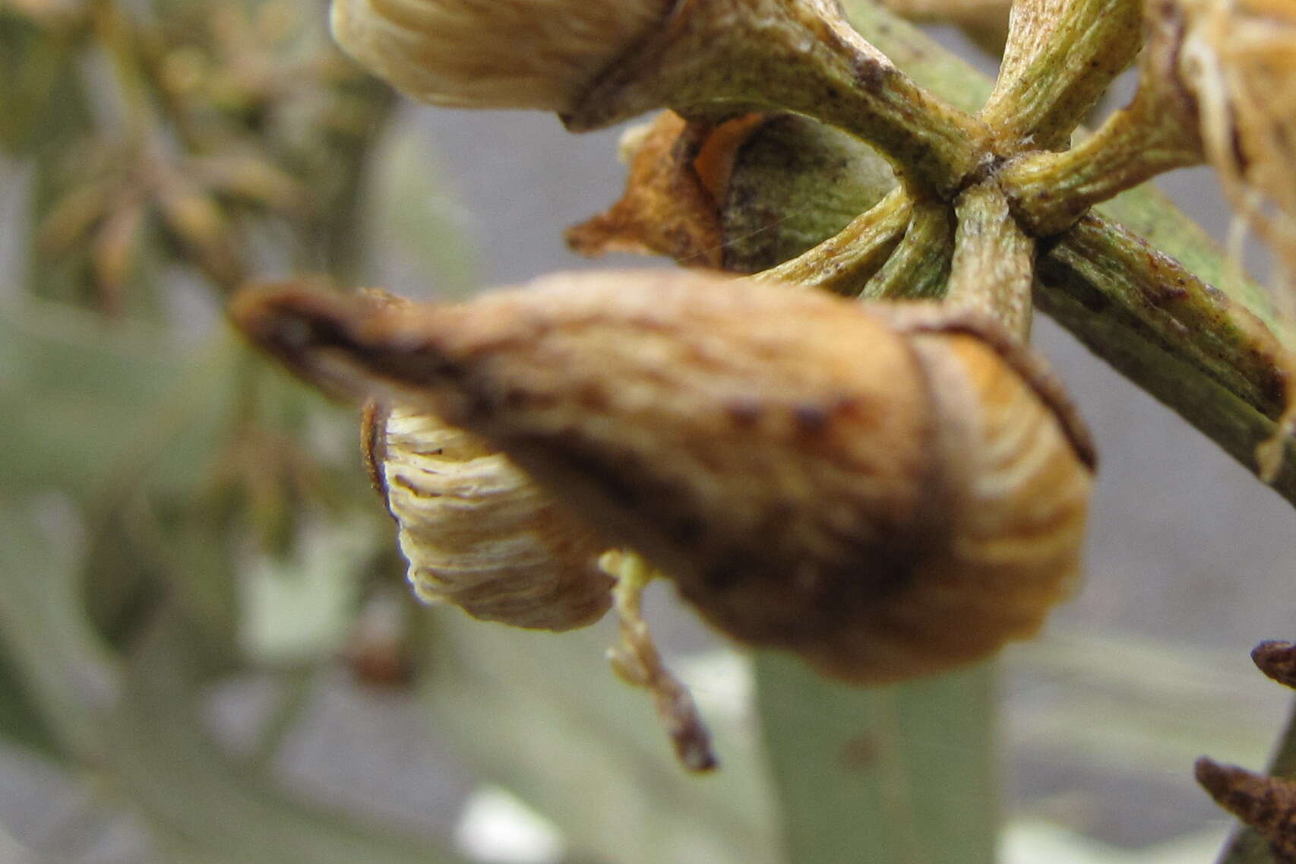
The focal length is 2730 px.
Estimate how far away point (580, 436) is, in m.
0.047
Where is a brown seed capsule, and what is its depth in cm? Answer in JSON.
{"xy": [749, 448], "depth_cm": 4.7}
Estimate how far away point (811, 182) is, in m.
0.061
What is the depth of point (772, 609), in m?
0.048
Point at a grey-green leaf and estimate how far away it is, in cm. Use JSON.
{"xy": [890, 852], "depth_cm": 10.1}
